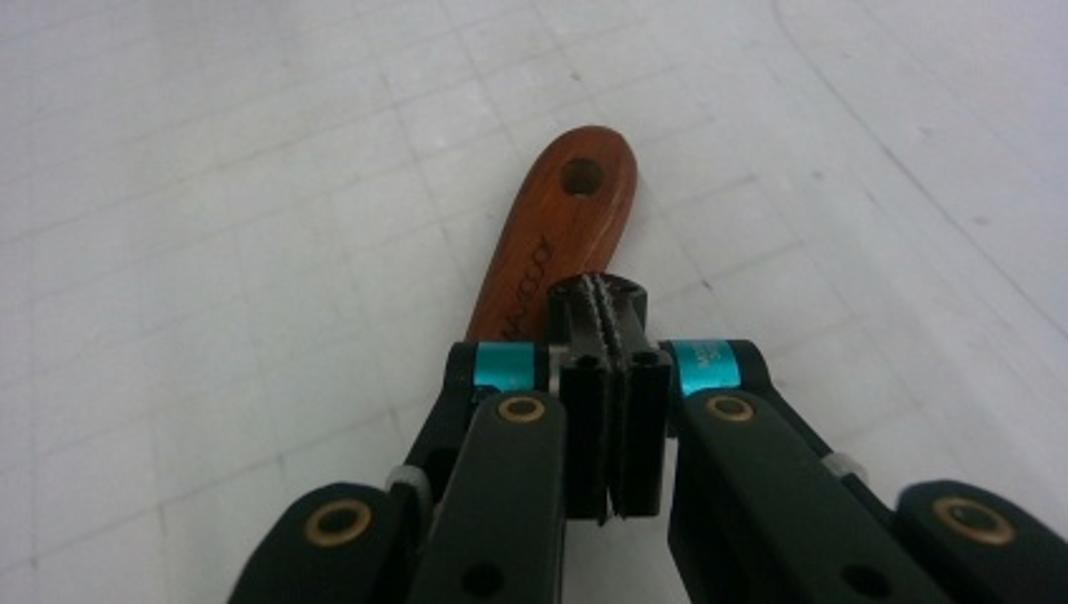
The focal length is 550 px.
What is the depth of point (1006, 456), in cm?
9.6
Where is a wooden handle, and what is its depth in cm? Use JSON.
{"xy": [562, 232], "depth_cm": 10.0}
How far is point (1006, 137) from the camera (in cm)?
12.2
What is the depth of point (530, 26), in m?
0.152
